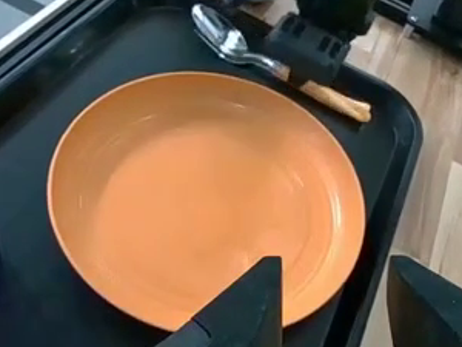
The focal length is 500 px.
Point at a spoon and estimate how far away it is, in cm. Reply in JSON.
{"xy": [222, 36], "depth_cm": 54.4}
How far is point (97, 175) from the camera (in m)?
0.398
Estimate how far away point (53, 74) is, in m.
0.455
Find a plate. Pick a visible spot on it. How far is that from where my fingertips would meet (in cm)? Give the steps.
Where the fingertips would meet: pixel (342, 281), depth ≈ 11.0 cm
Plate: pixel (205, 182), depth ≈ 43.1 cm
Ahead = object depth - fingertip depth = 43.1 - 11.0 = 32.1 cm
Right of the fingertips ≈ -8.8 cm
Down from the fingertips ≈ -2.9 cm
Total distance = √(ahead² + right² + down²) = √(32.1² + (-8.8)² + (-2.9)²) = 33.4 cm
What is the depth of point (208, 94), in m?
0.469
